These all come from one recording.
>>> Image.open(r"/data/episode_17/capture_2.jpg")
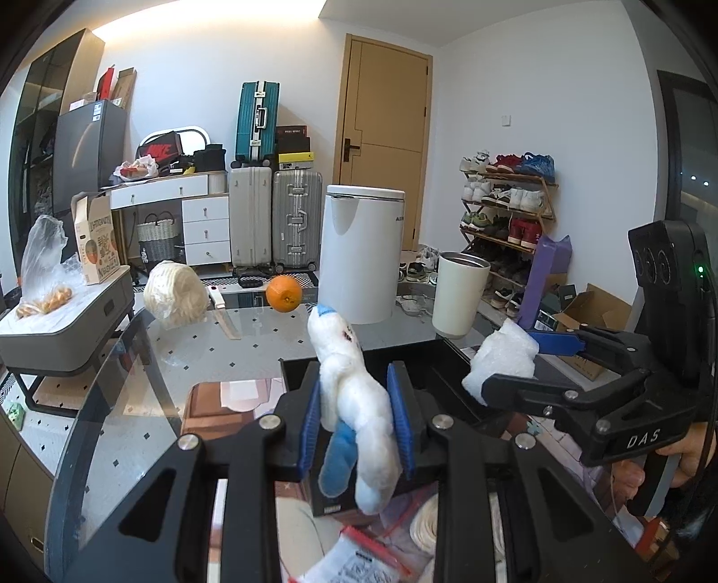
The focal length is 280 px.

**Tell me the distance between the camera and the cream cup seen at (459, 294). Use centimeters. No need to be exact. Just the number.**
40

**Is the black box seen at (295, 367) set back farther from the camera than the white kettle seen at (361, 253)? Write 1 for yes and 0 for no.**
0

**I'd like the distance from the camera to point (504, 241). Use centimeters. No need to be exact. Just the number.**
150

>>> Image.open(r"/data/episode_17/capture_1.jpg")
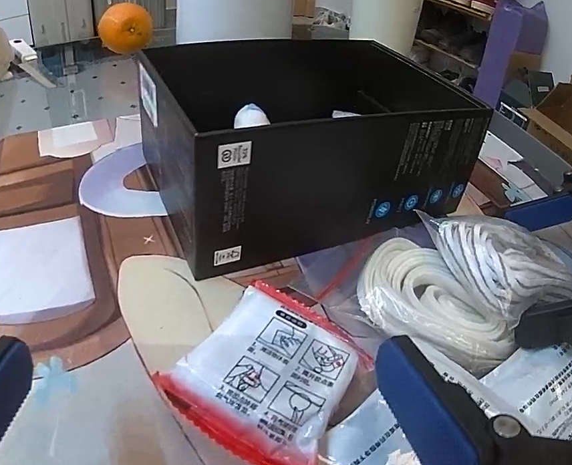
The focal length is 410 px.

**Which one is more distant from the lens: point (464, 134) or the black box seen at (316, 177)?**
point (464, 134)

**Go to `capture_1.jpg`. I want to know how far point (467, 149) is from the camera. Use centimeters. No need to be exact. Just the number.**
22

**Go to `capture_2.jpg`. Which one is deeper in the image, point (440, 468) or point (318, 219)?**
point (318, 219)

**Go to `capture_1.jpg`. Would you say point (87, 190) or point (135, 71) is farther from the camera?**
point (135, 71)

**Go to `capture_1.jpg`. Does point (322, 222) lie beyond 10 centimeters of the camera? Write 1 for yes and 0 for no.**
1

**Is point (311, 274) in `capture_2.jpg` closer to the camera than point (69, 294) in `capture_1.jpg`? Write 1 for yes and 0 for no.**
0

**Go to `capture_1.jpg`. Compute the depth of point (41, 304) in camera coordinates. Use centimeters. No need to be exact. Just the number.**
16

